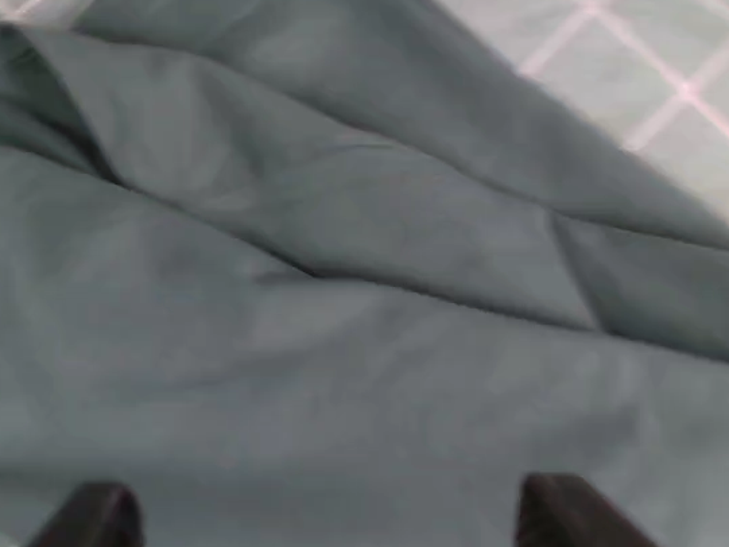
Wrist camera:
Tell me which of the spot at pixel <480, 161> and the spot at pixel <193, 302> is more distant from the lens.
a. the spot at pixel <193, 302> b. the spot at pixel <480, 161>
b. the spot at pixel <480, 161>
Tell me which of the spot at pixel <557, 23> and the spot at pixel <714, 421> is more distant from the lens.
a. the spot at pixel <557, 23> b. the spot at pixel <714, 421>
a. the spot at pixel <557, 23>
Tell me which of the spot at pixel <685, 493> and the spot at pixel <600, 193> is more distant from the lens.
a. the spot at pixel <600, 193> b. the spot at pixel <685, 493>
a. the spot at pixel <600, 193>
Estimate how far from the lens the spot at pixel <317, 209> is.
a. 40.8cm b. 164.7cm c. 82.0cm
a. 40.8cm
